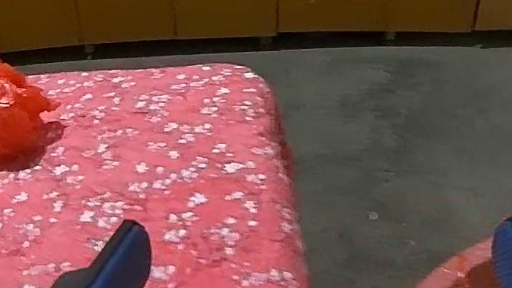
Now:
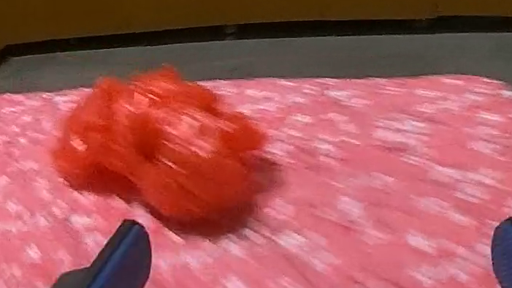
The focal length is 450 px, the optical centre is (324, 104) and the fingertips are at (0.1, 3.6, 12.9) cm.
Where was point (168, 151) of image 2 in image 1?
out of view
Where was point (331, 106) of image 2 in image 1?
[109, 87]
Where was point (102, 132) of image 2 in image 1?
out of view
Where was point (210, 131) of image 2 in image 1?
[11, 93]
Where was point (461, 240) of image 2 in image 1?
[170, 167]
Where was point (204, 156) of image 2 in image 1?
[6, 109]
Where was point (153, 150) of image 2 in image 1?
out of view
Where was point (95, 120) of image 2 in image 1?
out of view
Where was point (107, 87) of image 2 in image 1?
out of view
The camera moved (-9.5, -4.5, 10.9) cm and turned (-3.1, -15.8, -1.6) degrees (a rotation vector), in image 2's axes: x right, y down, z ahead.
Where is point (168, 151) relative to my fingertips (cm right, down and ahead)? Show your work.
In image 1: out of view, so can't triangulate
Estimated depth ≈ 22.4 cm
Right of the camera ≈ -8.1 cm
Down from the camera ≈ 2.4 cm
Offset = (right, down, depth) - fingertips = (-8.1, 2.4, 22.4) - (0.1, 3.6, 12.9) = (-8.2, -1.2, 9.5) cm
Between the fingers? no
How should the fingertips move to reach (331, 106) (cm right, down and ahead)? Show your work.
In image 1: (109, 87)
Lens distortion: too large to triangulate
Estimated depth ≈ 33.4 cm
Right of the camera = (x - centre x) × depth / focal length = (331 - 324) × 33.4 / 450 = 0.5 cm
Down from the camera = (y - centre y) × depth / focal length = (106 - 104) × 33.4 / 450 = 0.1 cm
Offset = (right, down, depth) - fingertips = (0.5, 0.1, 33.4) - (0.1, 3.6, 12.9) = (0.4, -3.5, 20.5) cm
Between the fingers? no
